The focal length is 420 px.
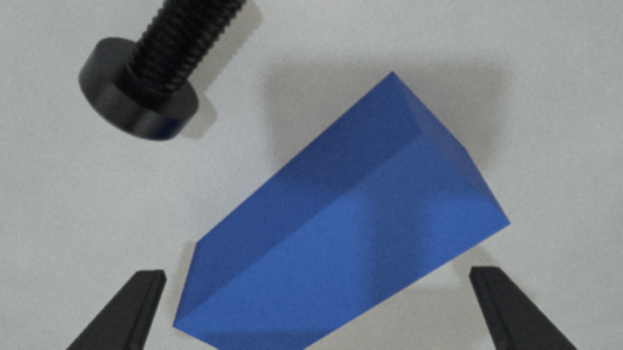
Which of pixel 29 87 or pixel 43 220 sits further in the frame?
pixel 43 220

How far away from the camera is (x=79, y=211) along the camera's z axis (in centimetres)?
16.3

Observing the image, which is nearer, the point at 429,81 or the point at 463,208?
the point at 463,208

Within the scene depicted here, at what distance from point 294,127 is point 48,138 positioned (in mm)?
84

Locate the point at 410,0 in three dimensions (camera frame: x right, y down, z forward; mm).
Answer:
(28, -50, 121)

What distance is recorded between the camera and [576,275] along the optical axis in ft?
0.623

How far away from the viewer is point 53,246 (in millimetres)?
173

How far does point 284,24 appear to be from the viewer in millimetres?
124

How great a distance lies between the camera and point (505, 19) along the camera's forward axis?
0.124 metres

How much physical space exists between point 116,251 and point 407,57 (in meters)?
0.137

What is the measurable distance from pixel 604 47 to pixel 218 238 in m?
0.142

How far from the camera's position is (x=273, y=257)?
123mm

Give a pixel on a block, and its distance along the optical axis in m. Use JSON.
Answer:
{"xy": [339, 228], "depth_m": 0.117}

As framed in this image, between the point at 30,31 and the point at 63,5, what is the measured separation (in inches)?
0.55

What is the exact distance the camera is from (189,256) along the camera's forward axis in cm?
17.8

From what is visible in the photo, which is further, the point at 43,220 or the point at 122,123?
the point at 43,220

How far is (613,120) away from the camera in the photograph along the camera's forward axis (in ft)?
0.474

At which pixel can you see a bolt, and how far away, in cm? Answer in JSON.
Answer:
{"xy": [155, 69], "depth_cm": 10.9}

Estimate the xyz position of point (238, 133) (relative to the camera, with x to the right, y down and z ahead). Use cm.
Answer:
(-2.5, -1.4, 14.5)
